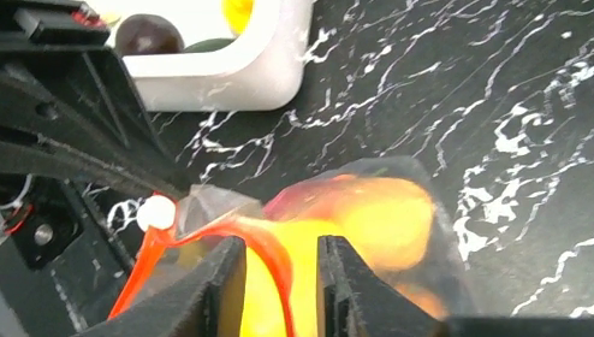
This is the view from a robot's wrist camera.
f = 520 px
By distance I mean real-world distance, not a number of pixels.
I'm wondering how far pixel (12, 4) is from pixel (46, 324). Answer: About 39.2 centimetres apart.
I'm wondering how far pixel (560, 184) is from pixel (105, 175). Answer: About 32.5 centimetres apart.
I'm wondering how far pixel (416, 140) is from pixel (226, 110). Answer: About 17.3 centimetres apart.
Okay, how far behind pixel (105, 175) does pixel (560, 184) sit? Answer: That's about 15.6 centimetres.
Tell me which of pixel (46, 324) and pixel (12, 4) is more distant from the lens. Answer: Pixel (46, 324) sits farther back.
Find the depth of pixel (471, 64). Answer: I'd estimate 43.3 centimetres.
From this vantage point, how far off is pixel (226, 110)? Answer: It's 48.0 centimetres away.
